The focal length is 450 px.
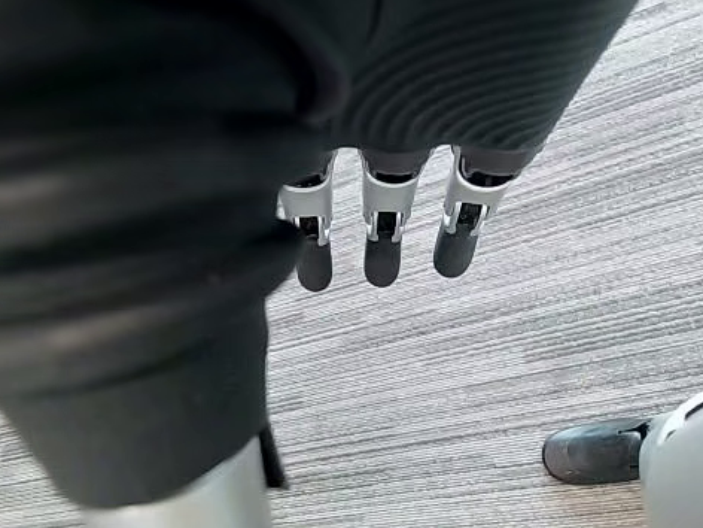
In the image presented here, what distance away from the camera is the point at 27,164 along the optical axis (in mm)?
40

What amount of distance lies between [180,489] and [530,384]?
0.552m

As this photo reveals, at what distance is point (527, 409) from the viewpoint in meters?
0.536

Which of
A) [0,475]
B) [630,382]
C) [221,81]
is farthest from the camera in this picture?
[0,475]

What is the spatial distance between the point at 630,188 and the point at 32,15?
64.2 cm

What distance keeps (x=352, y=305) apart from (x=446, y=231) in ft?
1.689

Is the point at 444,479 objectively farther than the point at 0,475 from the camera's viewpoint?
No

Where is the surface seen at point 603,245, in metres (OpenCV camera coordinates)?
(0.307, -0.022, 0.554)

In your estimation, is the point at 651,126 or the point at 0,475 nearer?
the point at 651,126

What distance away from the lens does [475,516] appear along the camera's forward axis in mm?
526

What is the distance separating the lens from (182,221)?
0.163ft

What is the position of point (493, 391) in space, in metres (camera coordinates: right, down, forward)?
(0.179, 0.161, 0.556)

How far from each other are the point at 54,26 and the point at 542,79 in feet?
0.212

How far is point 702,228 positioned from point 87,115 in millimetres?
639

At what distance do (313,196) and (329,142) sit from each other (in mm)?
61

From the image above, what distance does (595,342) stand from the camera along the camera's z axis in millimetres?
527

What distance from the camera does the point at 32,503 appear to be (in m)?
0.840

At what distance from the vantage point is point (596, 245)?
21.92 inches

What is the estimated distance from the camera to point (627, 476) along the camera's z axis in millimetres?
462

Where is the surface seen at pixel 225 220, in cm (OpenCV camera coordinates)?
(-1.5, -0.5, 5.3)

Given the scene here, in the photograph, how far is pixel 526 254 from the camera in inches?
23.12

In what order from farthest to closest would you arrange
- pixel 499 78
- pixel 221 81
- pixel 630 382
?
pixel 630 382 → pixel 499 78 → pixel 221 81
